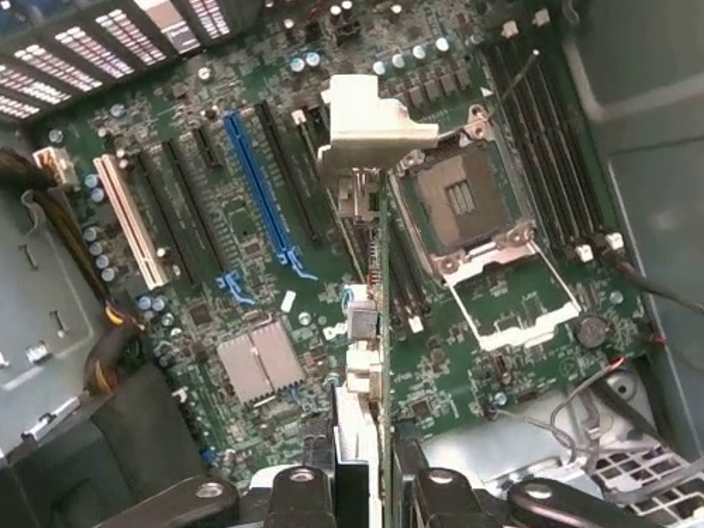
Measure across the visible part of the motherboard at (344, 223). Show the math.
Real size: about 30.6 cm
Edges: (138, 311), (584, 122)
Apparent size = sqrt((584 - 138)^2 + (311 - 122)^2) = 484 px
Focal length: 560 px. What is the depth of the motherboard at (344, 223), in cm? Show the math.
Distance = focal length * real size / apparent size = 560 * 30.6 / 484 = 35.4 cm
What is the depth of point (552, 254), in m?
0.36
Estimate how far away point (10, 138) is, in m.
0.32
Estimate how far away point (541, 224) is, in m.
0.36
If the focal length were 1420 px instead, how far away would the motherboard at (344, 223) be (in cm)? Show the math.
Distance = focal length * real size / apparent size = 1420 * 30.6 / 484 = 89.8 cm
